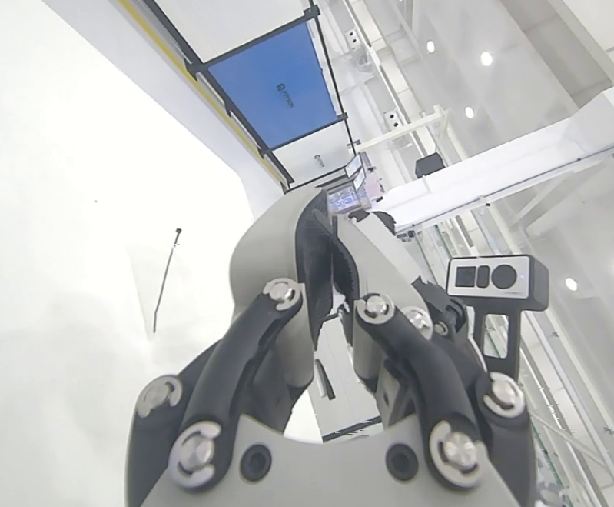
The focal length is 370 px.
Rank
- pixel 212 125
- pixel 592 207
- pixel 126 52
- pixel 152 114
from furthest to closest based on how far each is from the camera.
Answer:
pixel 592 207
pixel 212 125
pixel 126 52
pixel 152 114

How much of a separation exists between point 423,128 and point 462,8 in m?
1.65

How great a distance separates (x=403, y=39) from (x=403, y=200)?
319.5 cm

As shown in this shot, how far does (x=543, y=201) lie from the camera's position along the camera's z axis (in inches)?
150.06

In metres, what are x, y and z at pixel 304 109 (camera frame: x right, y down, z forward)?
(-0.017, -1.226, 2.852)

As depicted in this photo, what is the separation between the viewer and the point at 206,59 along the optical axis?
2128mm

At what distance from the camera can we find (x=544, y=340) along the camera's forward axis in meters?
4.42

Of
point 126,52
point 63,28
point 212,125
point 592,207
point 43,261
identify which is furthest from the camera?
point 592,207

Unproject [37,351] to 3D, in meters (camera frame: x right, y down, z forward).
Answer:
(-0.170, 0.060, 0.236)

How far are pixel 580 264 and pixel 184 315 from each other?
4.51 m

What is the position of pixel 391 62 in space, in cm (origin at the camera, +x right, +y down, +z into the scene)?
(130.6, -293.0, 498.0)

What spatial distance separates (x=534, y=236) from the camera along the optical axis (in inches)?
164.53

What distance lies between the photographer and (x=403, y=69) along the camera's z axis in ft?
15.97

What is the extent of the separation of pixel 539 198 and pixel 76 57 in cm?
461.2

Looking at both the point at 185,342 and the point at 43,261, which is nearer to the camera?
the point at 43,261

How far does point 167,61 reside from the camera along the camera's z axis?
1.90 metres

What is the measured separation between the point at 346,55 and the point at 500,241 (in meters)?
3.53

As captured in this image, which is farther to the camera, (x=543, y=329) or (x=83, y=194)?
(x=543, y=329)

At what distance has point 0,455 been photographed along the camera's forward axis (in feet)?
0.65

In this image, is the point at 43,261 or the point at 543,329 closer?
the point at 43,261

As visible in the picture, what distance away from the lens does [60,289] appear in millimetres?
264

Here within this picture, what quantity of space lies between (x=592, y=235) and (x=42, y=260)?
4.38 metres

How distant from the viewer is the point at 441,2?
3.92 m
